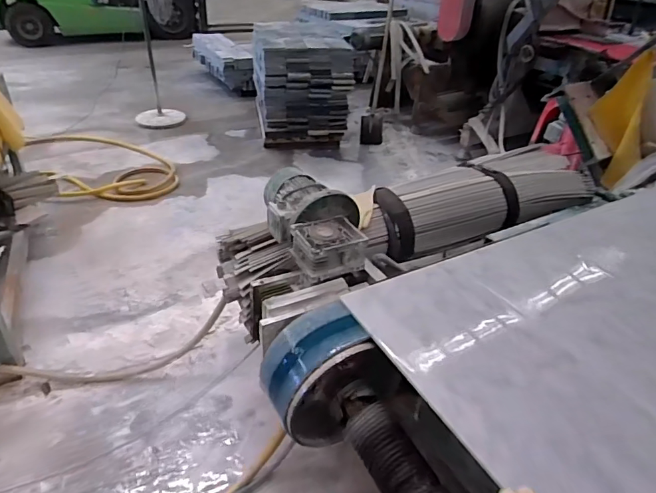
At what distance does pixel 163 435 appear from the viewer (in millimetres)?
1464

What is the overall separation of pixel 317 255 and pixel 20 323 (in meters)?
1.495

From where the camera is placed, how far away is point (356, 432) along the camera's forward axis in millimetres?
849

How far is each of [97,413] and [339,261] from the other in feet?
3.555

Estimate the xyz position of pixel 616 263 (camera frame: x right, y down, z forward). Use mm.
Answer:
(664, 39, 1085)

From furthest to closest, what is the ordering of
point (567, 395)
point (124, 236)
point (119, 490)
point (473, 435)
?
point (124, 236), point (119, 490), point (567, 395), point (473, 435)

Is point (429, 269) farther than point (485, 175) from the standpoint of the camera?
No

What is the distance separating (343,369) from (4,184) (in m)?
1.974

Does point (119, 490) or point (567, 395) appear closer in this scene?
point (567, 395)

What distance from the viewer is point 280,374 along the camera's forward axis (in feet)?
2.983

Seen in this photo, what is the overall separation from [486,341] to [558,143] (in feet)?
6.300

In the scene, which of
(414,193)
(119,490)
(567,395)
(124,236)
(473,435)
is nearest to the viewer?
(473,435)

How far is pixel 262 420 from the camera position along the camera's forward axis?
156.1 cm

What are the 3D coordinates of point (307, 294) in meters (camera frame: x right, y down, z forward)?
(-0.047, 0.106, 1.028)

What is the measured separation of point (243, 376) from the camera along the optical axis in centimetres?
164.9

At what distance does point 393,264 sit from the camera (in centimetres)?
114.3

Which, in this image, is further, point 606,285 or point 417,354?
point 606,285

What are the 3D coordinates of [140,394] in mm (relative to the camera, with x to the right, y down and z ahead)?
(-650, 512, 1596)

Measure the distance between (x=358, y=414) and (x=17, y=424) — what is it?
1223 mm

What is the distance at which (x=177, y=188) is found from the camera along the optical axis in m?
2.676

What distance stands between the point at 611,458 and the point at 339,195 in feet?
2.260

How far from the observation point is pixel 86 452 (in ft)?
4.689

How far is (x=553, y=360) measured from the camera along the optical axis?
33.78 inches
